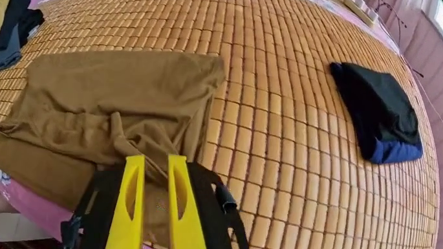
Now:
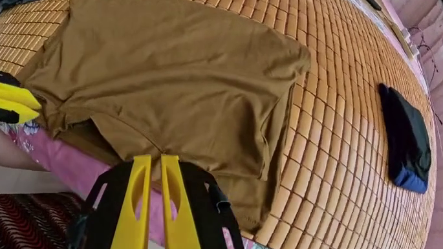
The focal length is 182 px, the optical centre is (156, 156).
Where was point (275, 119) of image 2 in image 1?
[187, 139]
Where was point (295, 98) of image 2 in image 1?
[213, 113]
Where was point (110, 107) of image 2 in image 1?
[53, 157]
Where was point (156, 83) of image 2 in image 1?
[84, 132]
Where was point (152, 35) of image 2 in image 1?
[83, 91]
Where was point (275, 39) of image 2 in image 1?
[188, 62]
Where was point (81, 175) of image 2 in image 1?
[40, 215]
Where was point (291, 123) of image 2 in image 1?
[210, 138]
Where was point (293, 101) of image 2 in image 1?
[210, 116]
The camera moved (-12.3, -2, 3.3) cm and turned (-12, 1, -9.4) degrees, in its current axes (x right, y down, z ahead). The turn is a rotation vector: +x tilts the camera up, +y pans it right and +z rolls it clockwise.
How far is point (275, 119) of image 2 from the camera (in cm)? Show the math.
Same point in image 1: (187, 139)
Lens distortion: too large to triangulate
Depth by eye ≈ 23.2 cm
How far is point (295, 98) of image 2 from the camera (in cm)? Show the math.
Same point in image 1: (213, 113)
Lens distortion: too large to triangulate
Depth by eye ≈ 24.5 cm
